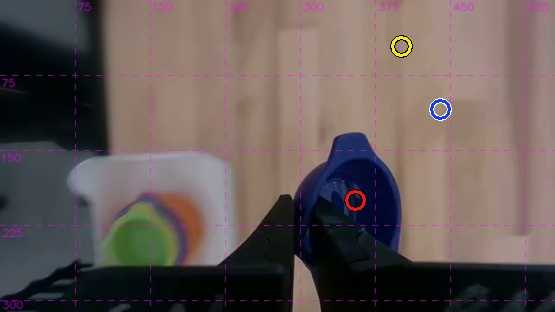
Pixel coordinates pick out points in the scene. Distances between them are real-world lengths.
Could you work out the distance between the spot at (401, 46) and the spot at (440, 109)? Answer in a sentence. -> The distance is about 8.2 centimeters.
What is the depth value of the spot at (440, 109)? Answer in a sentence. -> The spot at (440, 109) sits about 30.7 centimeters away.
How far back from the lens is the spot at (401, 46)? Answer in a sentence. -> The spot at (401, 46) sits about 30.5 centimeters away.
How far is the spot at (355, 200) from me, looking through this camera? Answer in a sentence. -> Its depth is about 12.1 centimeters.
